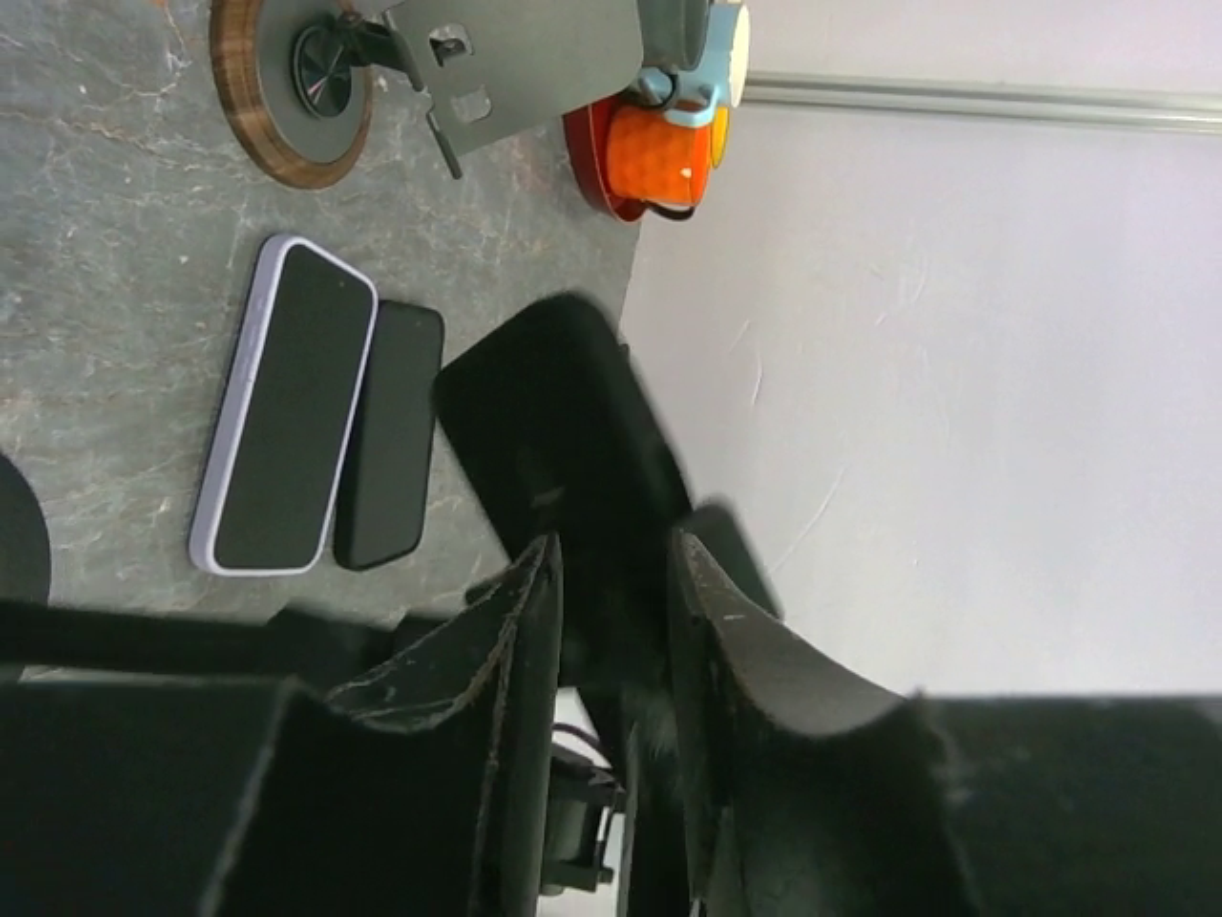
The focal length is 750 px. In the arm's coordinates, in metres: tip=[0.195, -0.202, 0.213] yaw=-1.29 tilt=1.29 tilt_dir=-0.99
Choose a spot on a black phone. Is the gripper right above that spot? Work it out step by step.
Black phone: pixel (556, 446)
Where the gripper would land: left of the picture
Offset right in the picture ≈ 0.034 m
Offset up in the picture ≈ 0.000 m
Picture right, in the arm's axes = (cos(yaw), sin(yaw)) = (cos(-1.29), sin(-1.29)) = (0.277, -0.961)
Picture up, in the arm's axes = (-sin(yaw), cos(yaw)) = (0.961, 0.277)
Move = offset right × picture right + offset up × picture up = 0.034 × (0.277, -0.961) + 0.000 × (0.961, 0.277) = (0.009, -0.033) m
Target = tip + move = (0.195, -0.202) + (0.009, -0.033) = (0.204, -0.235) m
Distance to move = √(0.009² + (-0.033)²) = 0.034 m
Lined up (within 0.02 m)? 0.034 ≥ 0.02, so no
